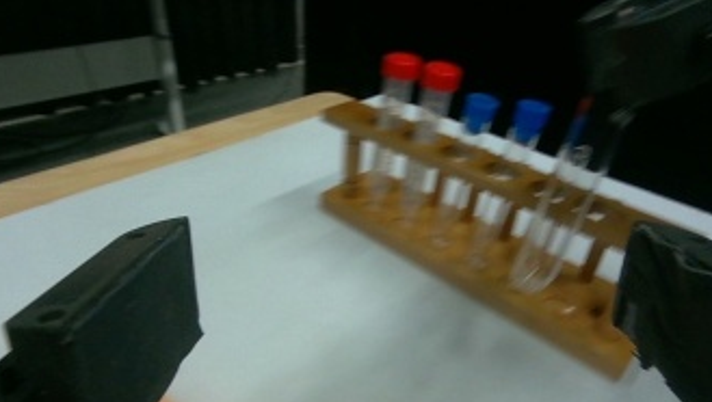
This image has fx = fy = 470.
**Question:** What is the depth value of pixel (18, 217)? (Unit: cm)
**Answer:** 35.2 centimetres

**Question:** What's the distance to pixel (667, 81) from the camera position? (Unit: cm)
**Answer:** 13.1 centimetres

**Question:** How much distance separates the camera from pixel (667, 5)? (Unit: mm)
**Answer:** 134 millimetres

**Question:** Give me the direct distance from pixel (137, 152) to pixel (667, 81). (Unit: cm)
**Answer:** 47.7 centimetres

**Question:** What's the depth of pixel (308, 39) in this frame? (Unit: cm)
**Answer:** 149.0 centimetres

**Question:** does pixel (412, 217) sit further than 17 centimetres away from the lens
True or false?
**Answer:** true

